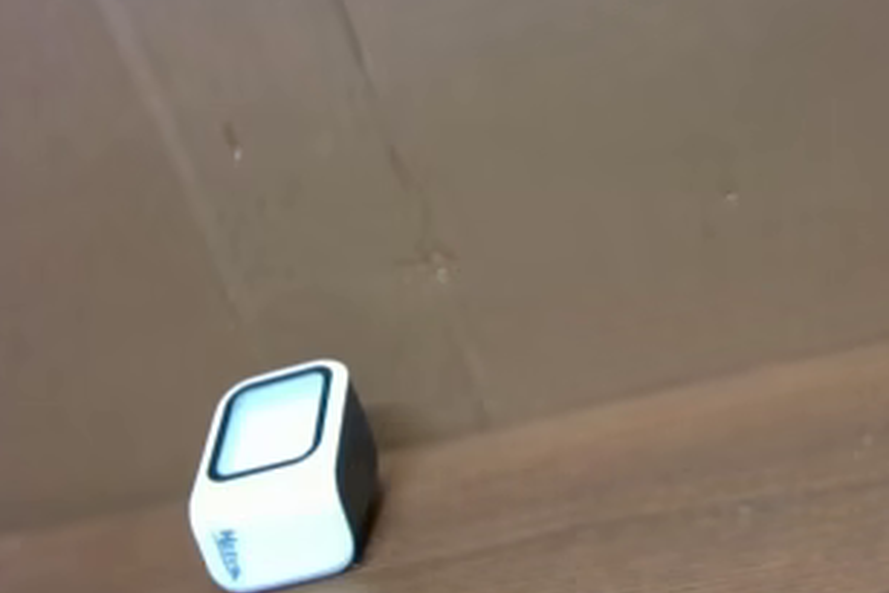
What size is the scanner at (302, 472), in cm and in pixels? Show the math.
Real size ≈ 11.7 cm
Endpoints: (190, 501), (378, 454)
Size in the image = √((378 − 190)² + (501 − 454)²) = 194 px
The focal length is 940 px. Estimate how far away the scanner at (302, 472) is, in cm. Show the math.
Distance = focal length × real size ÷ size in the image = 940 × 11.7 ÷ 194 = 56.7 cm
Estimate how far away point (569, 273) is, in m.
0.62
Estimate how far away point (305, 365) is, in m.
0.60
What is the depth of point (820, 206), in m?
0.58
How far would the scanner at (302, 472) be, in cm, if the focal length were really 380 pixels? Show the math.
Distance = focal length × real size ÷ size in the image = 380 × 11.7 ÷ 194 = 22.9 cm
